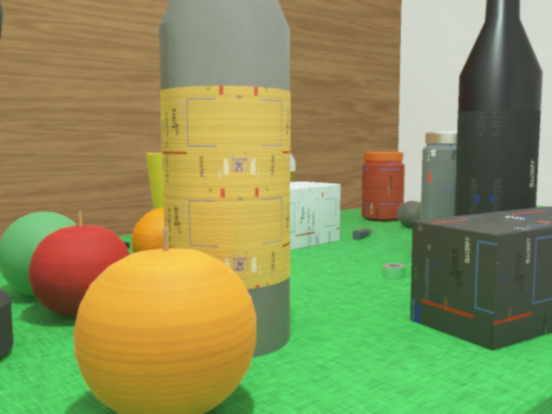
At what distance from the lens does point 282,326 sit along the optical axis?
0.33 meters

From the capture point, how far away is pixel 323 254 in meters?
0.60

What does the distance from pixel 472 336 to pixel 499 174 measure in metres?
0.23

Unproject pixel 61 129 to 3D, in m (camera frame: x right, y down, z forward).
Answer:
(-0.316, -0.114, 0.818)

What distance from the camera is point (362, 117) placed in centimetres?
123.2

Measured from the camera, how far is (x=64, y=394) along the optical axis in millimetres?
267

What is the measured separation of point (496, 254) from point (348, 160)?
0.91m

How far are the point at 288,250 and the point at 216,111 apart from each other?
0.307 feet

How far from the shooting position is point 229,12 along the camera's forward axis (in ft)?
0.94

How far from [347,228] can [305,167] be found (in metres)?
0.38

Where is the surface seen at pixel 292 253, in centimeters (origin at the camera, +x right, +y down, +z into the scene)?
(1.9, 5.1, 60.8)

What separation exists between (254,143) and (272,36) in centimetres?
5.9

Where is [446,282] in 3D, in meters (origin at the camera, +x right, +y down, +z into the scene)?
(0.107, 0.047, 0.345)

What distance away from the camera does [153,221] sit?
474mm

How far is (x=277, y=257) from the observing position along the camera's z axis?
316 mm

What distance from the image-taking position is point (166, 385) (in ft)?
0.69

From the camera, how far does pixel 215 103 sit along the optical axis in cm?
29.1
